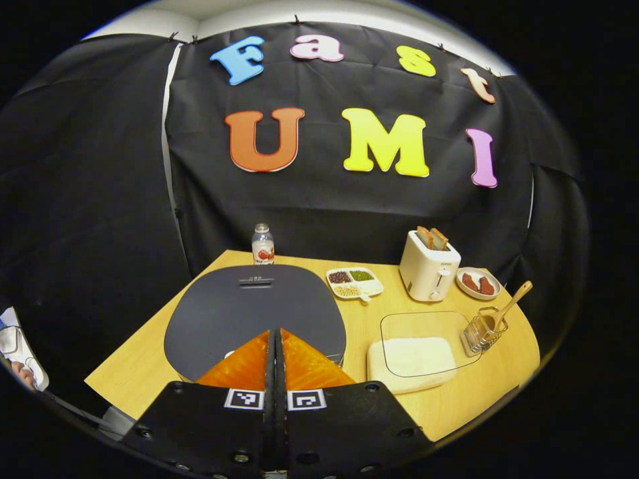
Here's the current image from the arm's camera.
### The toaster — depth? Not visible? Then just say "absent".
It's roughly 0.486 m from the lens.

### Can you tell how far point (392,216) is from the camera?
Roughly 0.783 m from the viewpoint.

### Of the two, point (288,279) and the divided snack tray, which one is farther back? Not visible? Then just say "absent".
The farther one is the divided snack tray.

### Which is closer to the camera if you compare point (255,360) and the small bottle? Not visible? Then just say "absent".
I'd say point (255,360).

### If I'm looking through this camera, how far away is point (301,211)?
0.791 m, roughly.

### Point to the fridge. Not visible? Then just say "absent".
absent

